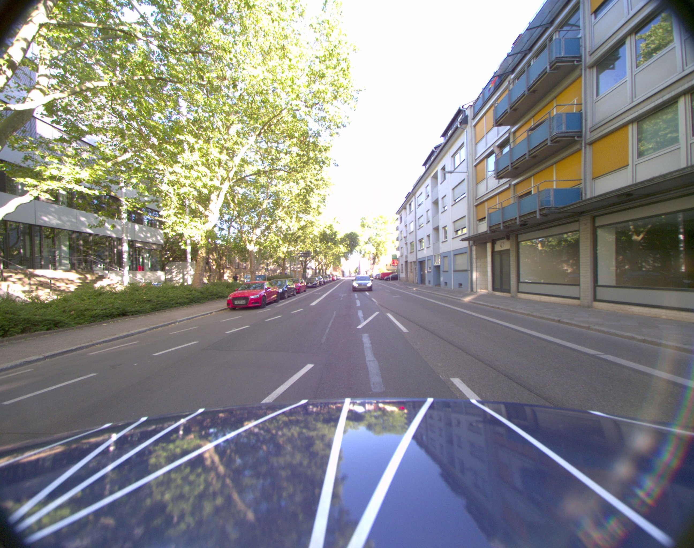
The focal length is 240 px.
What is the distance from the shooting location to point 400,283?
35732 millimetres

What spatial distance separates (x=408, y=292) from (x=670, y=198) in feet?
52.8

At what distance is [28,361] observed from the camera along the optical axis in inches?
211

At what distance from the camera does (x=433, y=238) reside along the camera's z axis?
26067mm

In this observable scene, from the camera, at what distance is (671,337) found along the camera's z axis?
223 inches

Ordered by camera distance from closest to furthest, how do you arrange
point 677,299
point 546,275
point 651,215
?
point 677,299 < point 651,215 < point 546,275

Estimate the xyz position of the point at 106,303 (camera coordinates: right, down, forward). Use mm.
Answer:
(-9205, 1031, 9282)

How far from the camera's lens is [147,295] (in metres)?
11.5

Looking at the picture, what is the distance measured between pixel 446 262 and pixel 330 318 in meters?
16.9

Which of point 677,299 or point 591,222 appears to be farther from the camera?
point 591,222

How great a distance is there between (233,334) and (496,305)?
37.4 feet

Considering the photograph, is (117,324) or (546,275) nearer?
(117,324)

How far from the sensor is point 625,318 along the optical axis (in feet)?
25.2

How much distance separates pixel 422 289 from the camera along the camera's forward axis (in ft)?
77.2

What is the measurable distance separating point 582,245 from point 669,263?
8.73 meters

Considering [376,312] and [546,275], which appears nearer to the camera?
[376,312]

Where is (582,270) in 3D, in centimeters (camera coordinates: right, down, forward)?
(878, -24, 914)

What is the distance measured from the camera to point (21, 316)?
22.2 ft

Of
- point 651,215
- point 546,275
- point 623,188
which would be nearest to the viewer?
point 651,215

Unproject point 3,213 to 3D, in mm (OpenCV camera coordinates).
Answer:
(-9242, -1695, 6535)

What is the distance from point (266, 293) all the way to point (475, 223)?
574 inches

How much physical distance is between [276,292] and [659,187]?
50.4ft

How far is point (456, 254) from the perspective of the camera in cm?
2006
